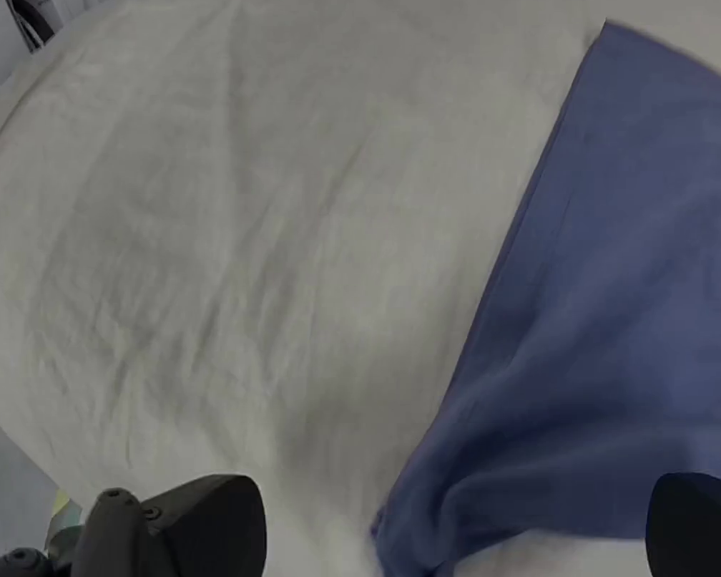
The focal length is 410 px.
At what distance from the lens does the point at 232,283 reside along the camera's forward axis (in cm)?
20.1

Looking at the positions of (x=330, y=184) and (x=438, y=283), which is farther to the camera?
(x=330, y=184)

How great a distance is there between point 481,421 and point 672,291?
4.51 inches

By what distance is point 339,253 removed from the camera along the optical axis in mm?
199

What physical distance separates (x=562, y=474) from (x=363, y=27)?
1.195ft

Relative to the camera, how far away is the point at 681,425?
129 millimetres

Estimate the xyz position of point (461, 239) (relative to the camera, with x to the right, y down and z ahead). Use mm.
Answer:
(49, -24, 191)

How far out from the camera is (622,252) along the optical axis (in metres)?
0.167

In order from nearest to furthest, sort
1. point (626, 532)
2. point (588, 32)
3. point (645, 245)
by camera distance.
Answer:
1. point (626, 532)
2. point (645, 245)
3. point (588, 32)

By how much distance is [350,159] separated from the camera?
23.0cm

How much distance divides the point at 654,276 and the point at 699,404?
6.6 centimetres

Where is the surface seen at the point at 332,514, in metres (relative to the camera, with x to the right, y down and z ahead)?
(-0.015, 0.087, 0.144)

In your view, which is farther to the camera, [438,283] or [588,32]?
[588,32]

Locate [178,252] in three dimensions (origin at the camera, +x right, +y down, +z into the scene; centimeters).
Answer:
(-10.4, -2.0, 21.8)

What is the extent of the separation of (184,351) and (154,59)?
0.351 meters

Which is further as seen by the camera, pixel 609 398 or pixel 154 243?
pixel 154 243

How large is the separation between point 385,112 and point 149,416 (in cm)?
22.0

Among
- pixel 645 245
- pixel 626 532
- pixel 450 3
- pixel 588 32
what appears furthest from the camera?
pixel 450 3

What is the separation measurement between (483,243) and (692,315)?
0.366ft

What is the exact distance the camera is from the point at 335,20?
1.086 feet

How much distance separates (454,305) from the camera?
175 millimetres

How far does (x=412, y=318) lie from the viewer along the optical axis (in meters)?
0.176

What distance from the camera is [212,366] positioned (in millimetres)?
182
